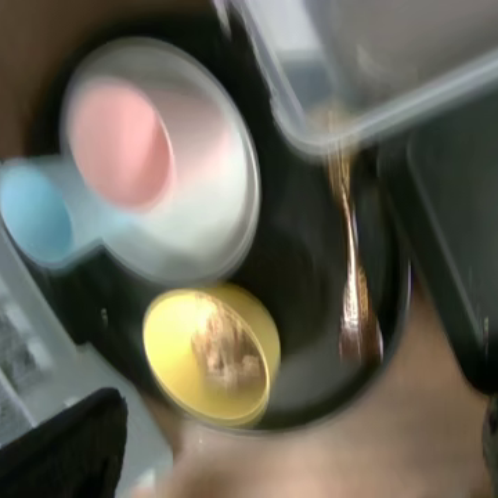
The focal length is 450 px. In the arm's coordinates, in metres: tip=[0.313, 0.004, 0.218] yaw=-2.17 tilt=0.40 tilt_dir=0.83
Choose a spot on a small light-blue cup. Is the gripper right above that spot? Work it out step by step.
Small light-blue cup: pixel (58, 216)
Spot straight below the gripper: (438, 184)
Gap right in the picture ≈ -0.248 m
Gap up in the picture ≈ -0.028 m
Picture right, in the arm's axes = (cos(yaw), sin(yaw)) = (cos(-2.17), sin(-2.17)) = (-0.564, -0.826)
Picture up, in the arm's axes = (-sin(yaw), cos(yaw)) = (0.826, -0.564)
Move = gap right * picture right + gap up * picture up = -0.248 * (-0.564, -0.826) + (-0.028) * (0.826, -0.564) = (0.117, 0.221) m
Target = tip + move = (0.313, 0.004) + (0.117, 0.221) = (0.430, 0.225) m
Length of the move = sqrt(0.117^2 + 0.221^2) = 0.250 m
Lined up (within 0.02 m)? 0.250 >= 0.02, so no
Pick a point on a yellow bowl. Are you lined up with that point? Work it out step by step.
Yellow bowl: pixel (233, 408)
Spot straight below the gripper: (438, 184)
Gap right in the picture ≈ -0.147 m
Gap up in the picture ≈ -0.206 m
Picture right, in the arm's axes = (cos(yaw), sin(yaw)) = (cos(-2.17), sin(-2.17)) = (-0.564, -0.826)
Picture up, in the arm's axes = (-sin(yaw), cos(yaw)) = (0.826, -0.564)
Move = gap right * picture right + gap up * picture up = -0.147 * (-0.564, -0.826) + (-0.206) * (0.826, -0.564) = (-0.087, 0.238) m
Target = tip + move = (0.313, 0.004) + (-0.087, 0.238) = (0.226, 0.242) m
Length of the move = sqrt((-0.087)^2 + 0.238^2) = 0.253 m
Lined up (within 0.02 m)? 0.253 >= 0.02, so no
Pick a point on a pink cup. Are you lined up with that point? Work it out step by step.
Pink cup: pixel (150, 140)
Spot straight below the gripper: (438, 184)
Gap right in the picture ≈ -0.164 m
Gap up in the picture ≈ 0.029 m
Picture right, in the arm's axes = (cos(yaw), sin(yaw)) = (cos(-2.17), sin(-2.17)) = (-0.564, -0.826)
Picture up, in the arm's axes = (-sin(yaw), cos(yaw)) = (0.826, -0.564)
Move = gap right * picture right + gap up * picture up = -0.164 * (-0.564, -0.826) + 0.029 * (0.826, -0.564) = (0.116, 0.119) m
Target = tip + move = (0.313, 0.004) + (0.116, 0.119) = (0.429, 0.123) m
Length of the move = sqrt(0.116^2 + 0.119^2) = 0.166 m
Lined up (within 0.02 m)? 0.166 >= 0.02, so no
